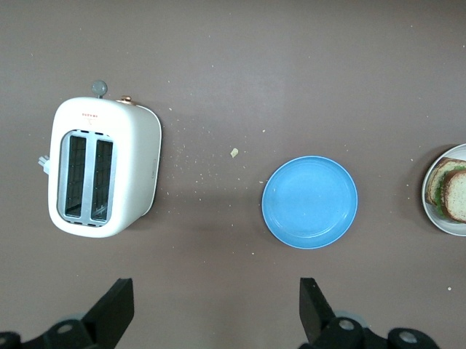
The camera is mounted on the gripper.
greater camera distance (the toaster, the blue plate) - The blue plate.
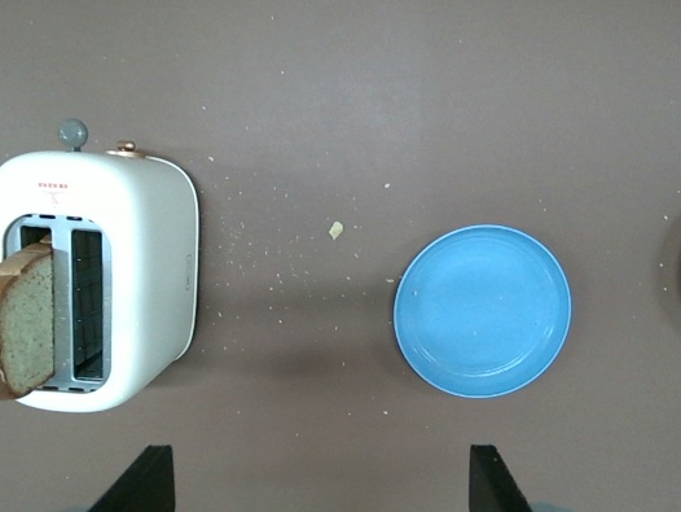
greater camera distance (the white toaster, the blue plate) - The blue plate.
